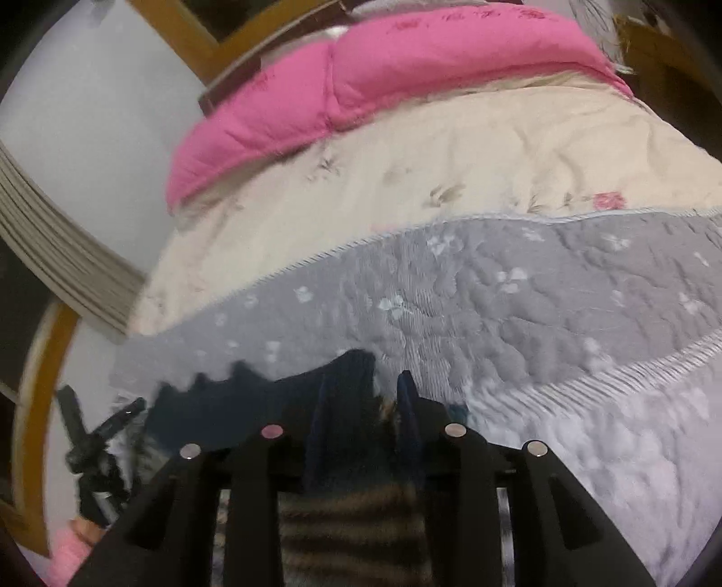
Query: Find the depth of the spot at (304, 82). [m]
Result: That's 0.495 meters.
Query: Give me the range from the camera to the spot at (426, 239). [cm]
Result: It's 21.4 centimeters away.
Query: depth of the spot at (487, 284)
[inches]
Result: It's 6.8 inches away.
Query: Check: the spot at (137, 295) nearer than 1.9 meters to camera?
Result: yes
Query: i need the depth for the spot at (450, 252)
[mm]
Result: Roughly 197 millimeters from the viewpoint.
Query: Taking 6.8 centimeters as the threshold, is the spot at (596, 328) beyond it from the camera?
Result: yes
